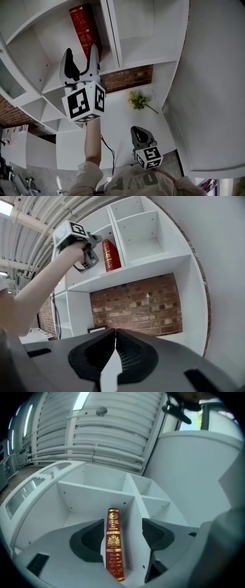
Q1. Compute the depth of point (48, 271) in camera coordinates.
A1. ~124 millimeters

Q2. Compute the depth of point (62, 303) in camera coordinates.
A2. ~546 millimeters

Q3. Compute the depth of the book located at (110, 255) in camera coordinates.
A3. ~398 millimeters

Q4. Compute the depth of point (93, 233) in camera coordinates.
A4. ~363 millimeters

Q5. Compute the depth of point (172, 313) in camera coordinates.
A5. ~488 millimeters

Q6. Compute the depth of point (93, 342) in camera coordinates.
A6. ~61 millimeters

Q7. Distance from the book located at (110, 255) to point (172, 313)?
A7. ~592 millimeters

